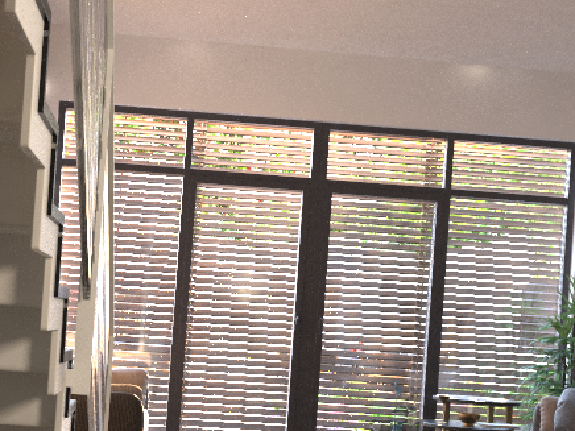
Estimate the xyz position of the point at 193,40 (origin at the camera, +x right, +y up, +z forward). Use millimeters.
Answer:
(-781, 1439, 9738)

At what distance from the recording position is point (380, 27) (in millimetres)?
8965

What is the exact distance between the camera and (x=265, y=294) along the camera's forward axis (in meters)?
10.1

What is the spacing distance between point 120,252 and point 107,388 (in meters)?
5.39

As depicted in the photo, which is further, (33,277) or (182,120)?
(182,120)

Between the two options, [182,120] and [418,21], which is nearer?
[418,21]

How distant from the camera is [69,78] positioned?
9.96 metres

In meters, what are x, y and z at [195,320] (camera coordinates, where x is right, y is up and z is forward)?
(-0.80, -0.92, 10.07)

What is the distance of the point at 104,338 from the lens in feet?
14.0

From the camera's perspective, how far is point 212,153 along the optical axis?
10.2 m

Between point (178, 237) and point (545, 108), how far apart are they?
11.1 ft

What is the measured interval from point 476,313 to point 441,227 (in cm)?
82

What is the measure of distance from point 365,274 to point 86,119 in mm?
7668

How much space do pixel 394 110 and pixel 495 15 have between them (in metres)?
1.92

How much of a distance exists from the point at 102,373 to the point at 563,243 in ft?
22.7

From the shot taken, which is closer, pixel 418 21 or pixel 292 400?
pixel 418 21

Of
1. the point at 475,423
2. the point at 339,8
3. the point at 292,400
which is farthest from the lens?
the point at 292,400

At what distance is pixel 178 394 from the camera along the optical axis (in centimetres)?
992

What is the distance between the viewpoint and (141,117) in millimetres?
10168

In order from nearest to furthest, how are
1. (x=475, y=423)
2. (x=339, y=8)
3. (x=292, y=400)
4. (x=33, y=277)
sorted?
(x=33, y=277)
(x=339, y=8)
(x=475, y=423)
(x=292, y=400)

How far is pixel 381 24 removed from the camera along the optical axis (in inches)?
350

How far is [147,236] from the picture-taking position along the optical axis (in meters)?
10.1

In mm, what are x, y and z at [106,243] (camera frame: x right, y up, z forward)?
(-613, -94, 3930)
